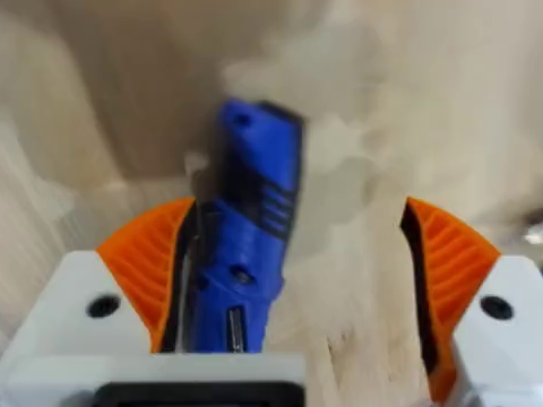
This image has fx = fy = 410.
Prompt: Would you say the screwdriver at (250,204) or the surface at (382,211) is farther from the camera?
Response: The surface at (382,211).

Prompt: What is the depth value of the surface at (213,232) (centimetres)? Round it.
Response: Roughly 22 centimetres.

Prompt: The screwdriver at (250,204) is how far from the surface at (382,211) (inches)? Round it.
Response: Roughly 5 inches.

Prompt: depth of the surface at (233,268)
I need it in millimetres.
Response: Roughly 222 millimetres.

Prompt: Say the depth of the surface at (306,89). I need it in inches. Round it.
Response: Roughly 9 inches.

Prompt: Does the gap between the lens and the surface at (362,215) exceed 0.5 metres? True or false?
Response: False.

